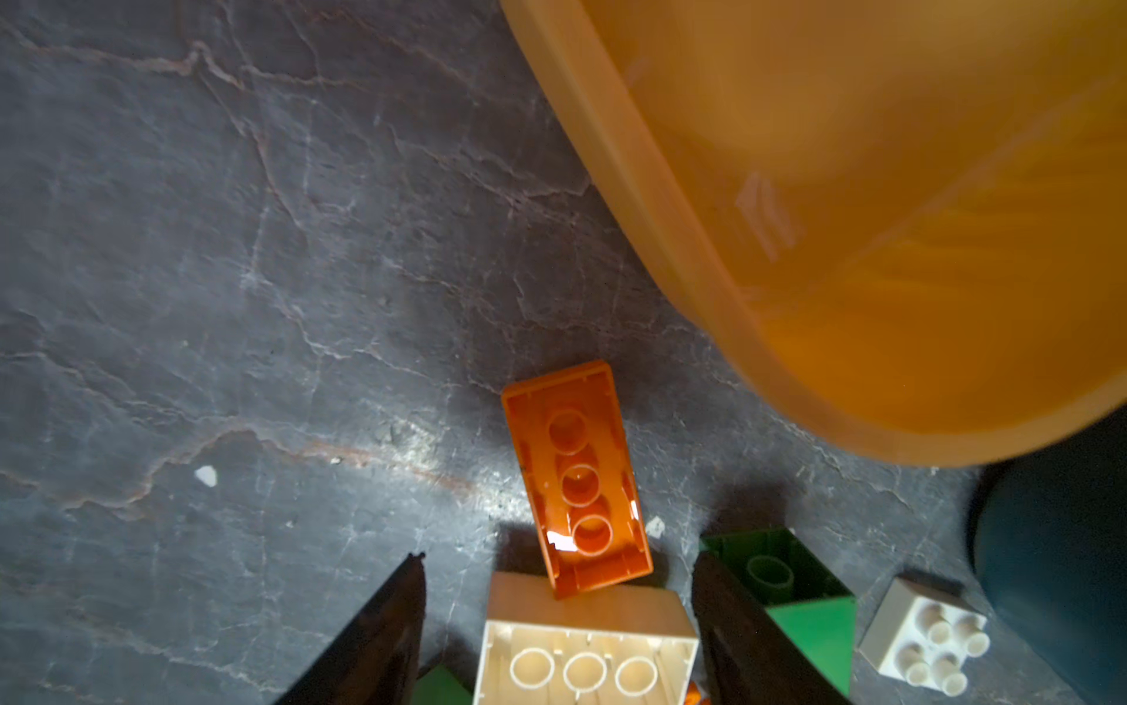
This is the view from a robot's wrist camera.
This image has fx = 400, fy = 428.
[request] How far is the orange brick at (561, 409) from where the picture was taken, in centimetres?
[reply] 11.3 cm
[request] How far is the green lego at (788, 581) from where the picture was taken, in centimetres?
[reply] 12.0 cm
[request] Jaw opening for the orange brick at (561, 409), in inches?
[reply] 1.2 in
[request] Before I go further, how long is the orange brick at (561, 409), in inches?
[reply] 2.6 in
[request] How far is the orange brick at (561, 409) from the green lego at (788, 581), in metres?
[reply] 0.085 m
